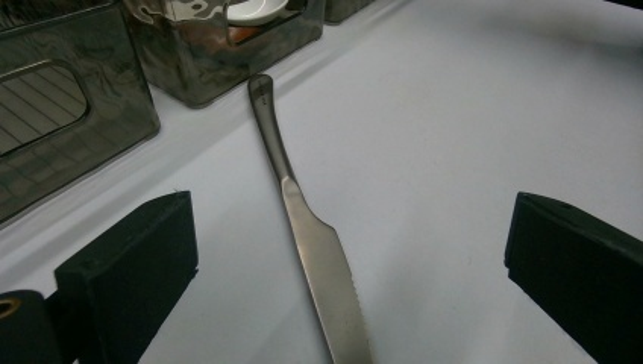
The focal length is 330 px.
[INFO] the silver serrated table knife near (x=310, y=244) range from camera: 6.2 inches
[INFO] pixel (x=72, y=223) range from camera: 6.3 inches
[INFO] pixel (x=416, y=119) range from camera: 9.2 inches
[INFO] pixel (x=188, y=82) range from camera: 8.1 inches
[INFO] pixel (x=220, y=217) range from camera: 6.6 inches
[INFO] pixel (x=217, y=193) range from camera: 7.0 inches
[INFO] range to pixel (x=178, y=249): 3.3 inches
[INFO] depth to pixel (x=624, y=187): 8.0 inches
